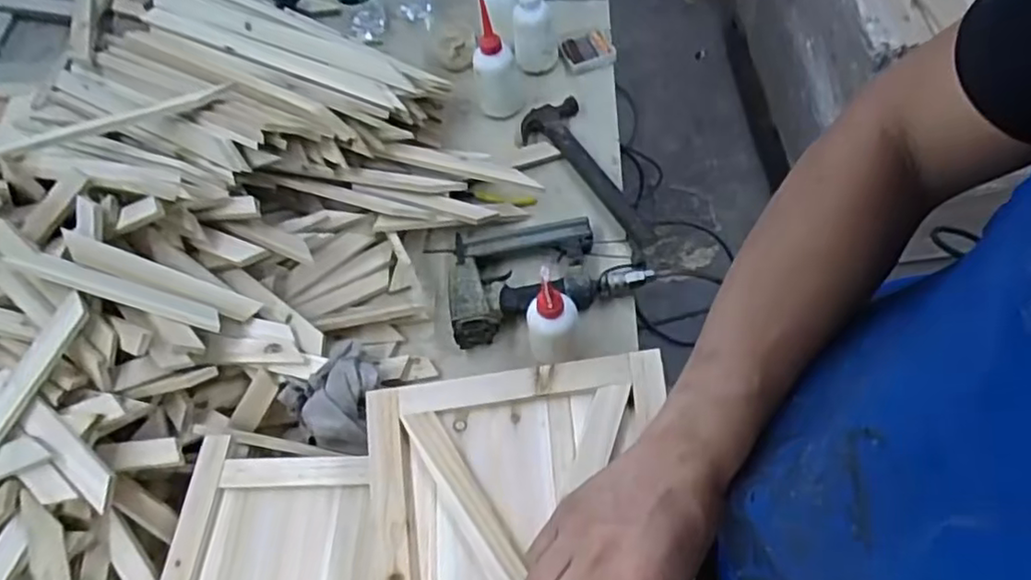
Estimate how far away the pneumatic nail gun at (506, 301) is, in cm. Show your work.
Opposite edges: (450, 320), (655, 273)
Physical size ≈ 25.9 cm
Apparent size = √((655 - 450)² + (320 - 273)²) = 210 px
Focal length ≈ 660 px
Distance from the camera = focal length × physical size / apparent size = 660 × 25.9 / 210 = 81.4 cm
